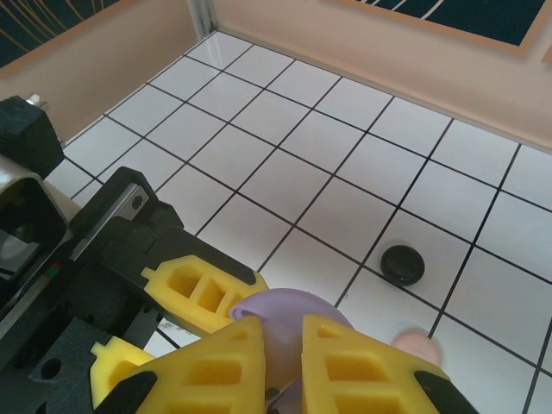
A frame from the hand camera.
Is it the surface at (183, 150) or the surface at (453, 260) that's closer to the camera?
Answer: surface at (453, 260)
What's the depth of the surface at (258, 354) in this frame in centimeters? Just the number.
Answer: 7.1
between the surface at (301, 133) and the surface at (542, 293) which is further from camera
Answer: surface at (301, 133)
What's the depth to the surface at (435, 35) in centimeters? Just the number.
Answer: 49.5
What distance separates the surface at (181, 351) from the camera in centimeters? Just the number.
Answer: 7.2
